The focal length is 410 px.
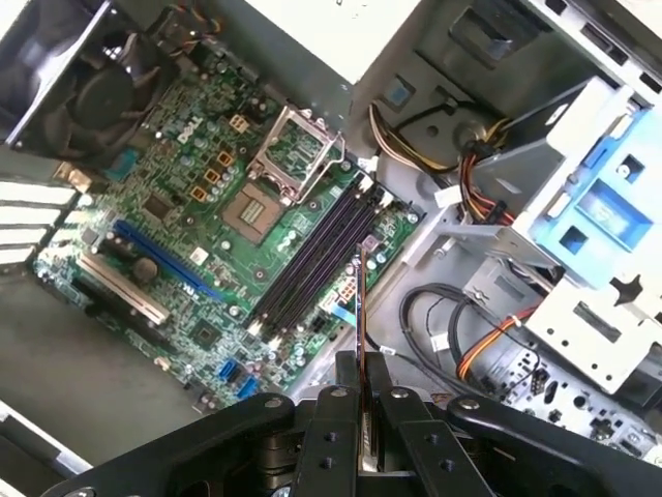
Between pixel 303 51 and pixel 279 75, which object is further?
pixel 279 75

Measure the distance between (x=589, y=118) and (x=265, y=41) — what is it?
18.4cm

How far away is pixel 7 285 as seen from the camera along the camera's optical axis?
0.324m

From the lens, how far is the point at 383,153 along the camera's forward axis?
1.158 ft

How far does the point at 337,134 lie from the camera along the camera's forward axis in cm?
31.9

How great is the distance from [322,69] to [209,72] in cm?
16.5

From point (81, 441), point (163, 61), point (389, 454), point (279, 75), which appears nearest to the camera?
point (389, 454)

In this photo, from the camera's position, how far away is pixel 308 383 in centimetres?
37.0

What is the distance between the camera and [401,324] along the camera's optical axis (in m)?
0.360

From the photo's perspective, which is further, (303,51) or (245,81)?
(245,81)

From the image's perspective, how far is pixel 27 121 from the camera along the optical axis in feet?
0.673

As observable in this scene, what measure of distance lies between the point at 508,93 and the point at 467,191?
0.076 m

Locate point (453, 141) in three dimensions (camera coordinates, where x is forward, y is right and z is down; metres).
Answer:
(0.355, 0.106, -0.097)

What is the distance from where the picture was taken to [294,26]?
7.88 inches

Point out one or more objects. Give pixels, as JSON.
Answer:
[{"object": "ram", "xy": [359, 300]}]

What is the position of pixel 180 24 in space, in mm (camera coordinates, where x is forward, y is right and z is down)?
(285, -106, -161)

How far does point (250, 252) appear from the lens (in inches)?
13.81

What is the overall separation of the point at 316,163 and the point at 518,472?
0.269 metres
